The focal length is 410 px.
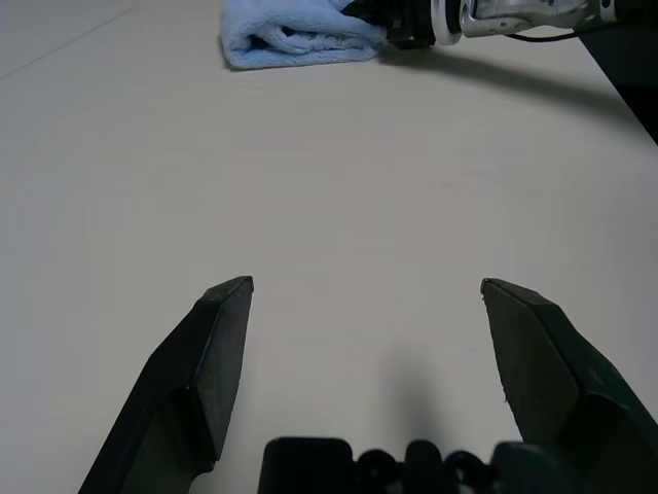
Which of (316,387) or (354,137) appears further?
(354,137)

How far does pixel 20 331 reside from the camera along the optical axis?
0.192m

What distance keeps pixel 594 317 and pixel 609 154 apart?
0.555 feet

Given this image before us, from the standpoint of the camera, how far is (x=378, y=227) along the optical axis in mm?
249

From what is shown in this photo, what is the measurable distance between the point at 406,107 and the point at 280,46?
5.92 inches

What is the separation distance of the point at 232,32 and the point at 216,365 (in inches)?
15.48

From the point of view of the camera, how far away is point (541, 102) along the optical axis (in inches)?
14.47

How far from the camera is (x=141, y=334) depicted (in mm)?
192

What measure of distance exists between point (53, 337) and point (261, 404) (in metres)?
0.106

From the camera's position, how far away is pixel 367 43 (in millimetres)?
428

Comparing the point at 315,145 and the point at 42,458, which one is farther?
the point at 315,145

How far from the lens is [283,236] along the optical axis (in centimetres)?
24.1

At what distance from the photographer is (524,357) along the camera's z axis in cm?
9.6

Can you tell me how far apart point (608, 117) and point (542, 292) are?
23.0 cm

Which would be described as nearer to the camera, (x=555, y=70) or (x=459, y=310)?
(x=459, y=310)

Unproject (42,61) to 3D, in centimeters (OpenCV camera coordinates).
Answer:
(-29.3, -19.5, 41.5)

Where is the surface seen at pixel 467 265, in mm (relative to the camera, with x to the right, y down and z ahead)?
(78, 8, 228)

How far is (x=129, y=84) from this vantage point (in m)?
0.377

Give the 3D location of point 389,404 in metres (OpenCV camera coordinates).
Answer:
(0.026, 0.065, 0.172)

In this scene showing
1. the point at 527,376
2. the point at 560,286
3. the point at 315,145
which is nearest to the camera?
the point at 527,376

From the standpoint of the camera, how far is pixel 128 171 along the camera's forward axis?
0.926 feet

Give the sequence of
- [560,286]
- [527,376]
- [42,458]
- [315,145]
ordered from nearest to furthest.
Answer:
[527,376], [42,458], [560,286], [315,145]

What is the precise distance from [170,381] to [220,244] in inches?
6.59
